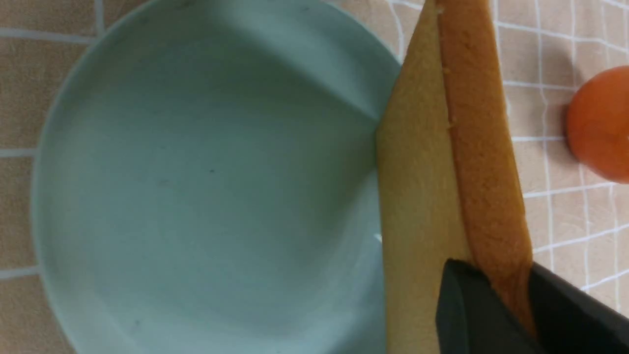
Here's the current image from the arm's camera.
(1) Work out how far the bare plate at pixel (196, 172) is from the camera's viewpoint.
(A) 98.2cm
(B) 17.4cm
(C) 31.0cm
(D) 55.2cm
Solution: B
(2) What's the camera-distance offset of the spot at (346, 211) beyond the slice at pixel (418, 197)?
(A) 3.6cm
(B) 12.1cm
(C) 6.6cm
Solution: C
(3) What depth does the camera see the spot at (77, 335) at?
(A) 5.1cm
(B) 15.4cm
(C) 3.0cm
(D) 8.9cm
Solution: B
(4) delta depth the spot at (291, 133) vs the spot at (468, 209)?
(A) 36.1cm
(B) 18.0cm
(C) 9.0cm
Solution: C
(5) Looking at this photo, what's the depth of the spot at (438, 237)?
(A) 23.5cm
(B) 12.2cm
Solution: B
